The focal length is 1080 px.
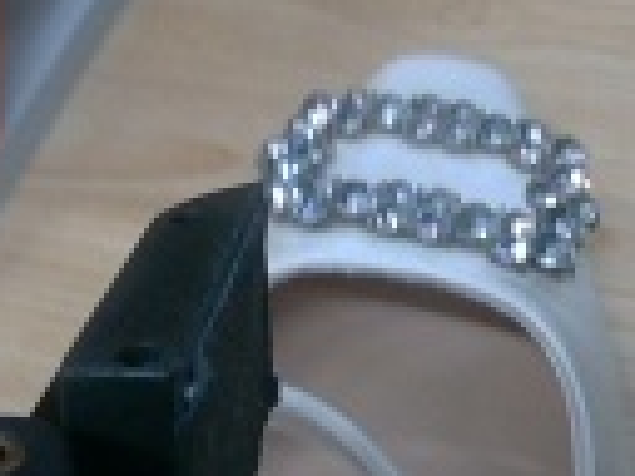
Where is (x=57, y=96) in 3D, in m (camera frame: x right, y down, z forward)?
(-0.060, -0.033, 0.257)

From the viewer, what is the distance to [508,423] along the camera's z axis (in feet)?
0.583

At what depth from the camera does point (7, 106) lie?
0.245 m

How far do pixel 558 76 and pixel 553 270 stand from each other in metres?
0.090

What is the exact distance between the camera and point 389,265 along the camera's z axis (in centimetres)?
16.9

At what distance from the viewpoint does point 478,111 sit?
18.8cm

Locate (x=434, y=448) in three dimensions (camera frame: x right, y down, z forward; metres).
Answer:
(0.020, 0.035, 0.180)

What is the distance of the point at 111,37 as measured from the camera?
0.891ft

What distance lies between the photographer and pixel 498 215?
0.561 ft

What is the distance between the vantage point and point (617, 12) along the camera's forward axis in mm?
256

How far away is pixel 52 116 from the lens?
0.255 m

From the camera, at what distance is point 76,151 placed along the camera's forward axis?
251 mm

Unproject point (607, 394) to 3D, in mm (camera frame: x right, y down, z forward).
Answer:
(46, 24, 167)

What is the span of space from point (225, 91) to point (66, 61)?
0.125 feet
